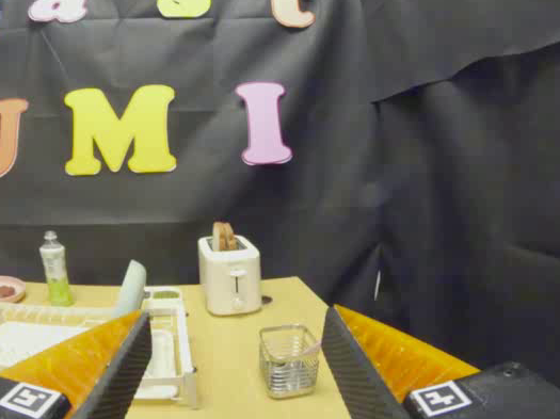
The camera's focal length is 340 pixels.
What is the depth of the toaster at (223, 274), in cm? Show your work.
True size: about 13.3 cm
Opposite edges: (200, 276), (259, 273)
Size in the image = sqrt((259 - 200)^2 + (276 - 273)^2) = 59 px
Distance = focal length * true size / size in the image = 340 * 13.3 / 59 = 76.6 cm
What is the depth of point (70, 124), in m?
1.002
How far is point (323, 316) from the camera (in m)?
0.684
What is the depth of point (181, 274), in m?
1.039
